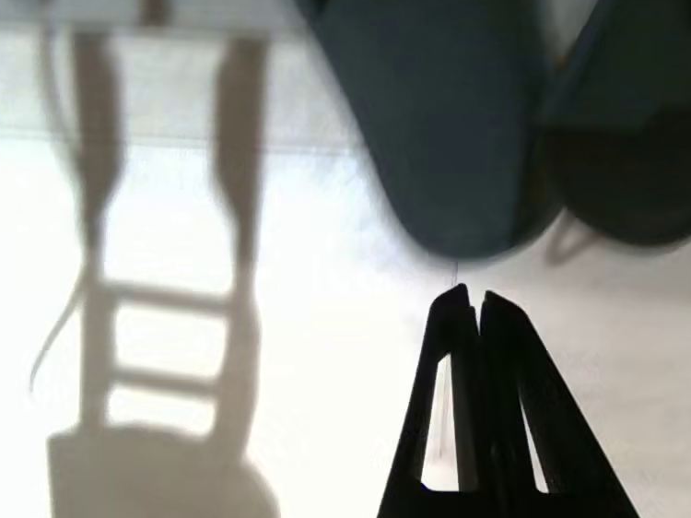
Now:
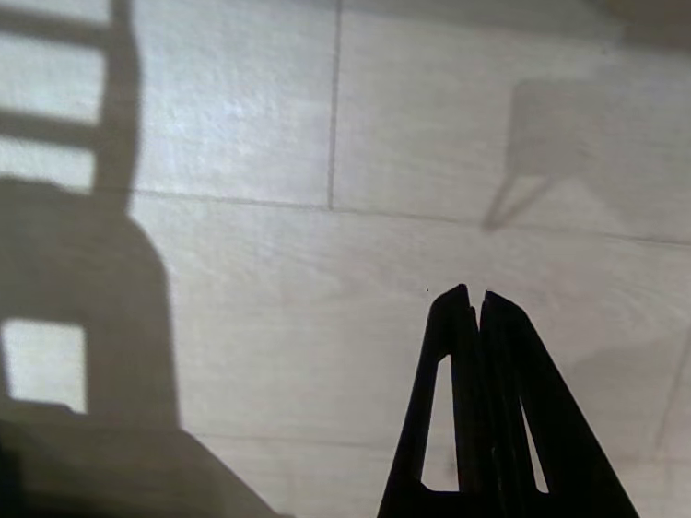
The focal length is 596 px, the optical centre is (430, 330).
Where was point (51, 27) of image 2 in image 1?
[182, 299]
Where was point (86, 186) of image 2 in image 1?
[207, 431]
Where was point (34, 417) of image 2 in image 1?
out of view
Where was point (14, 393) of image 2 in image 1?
out of view
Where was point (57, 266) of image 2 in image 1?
[179, 497]
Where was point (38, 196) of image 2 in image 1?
[165, 438]
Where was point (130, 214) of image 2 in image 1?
[247, 455]
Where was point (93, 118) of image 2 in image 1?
[215, 372]
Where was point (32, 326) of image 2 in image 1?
out of view
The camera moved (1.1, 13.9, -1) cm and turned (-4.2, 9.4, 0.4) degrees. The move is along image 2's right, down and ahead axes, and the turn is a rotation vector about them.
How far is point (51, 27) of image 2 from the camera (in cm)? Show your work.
Match in image 1: (182, 299)
Lens distortion: small
Corrected for the turn = (182, 299) rotated by (4.2, -9.4, -0.4) degrees = (55, 252)
Disparity in y = 252 - 27 = 225 px
Pixels from centre = 252 - 330 = -78 px
Depth = (focal length * move down - pixels from centre * move ahead) / disparity = (596 * 13.9 - (-78) * (-1)) / 225 = (8284.4 - 78) / 225 = 8206.4 / 225 = 36.5 cm
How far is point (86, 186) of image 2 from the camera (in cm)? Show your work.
Match in image 1: (207, 431)
Lens distortion: small
Corrected for the turn = (207, 431) rotated by (4.2, -9.4, -0.4) degrees = (91, 395)
Disparity in y = 395 - 186 = 209 px
Pixels from centre = 395 - 330 = 65 px
Depth = (focal length * move down - pixels from centre * move ahead) / disparity = (596 * 13.9 - 65 * (-1)) / 209 = (8284.4 - (-65)) / 209 = 8349.4 / 209 = 39.9 cm
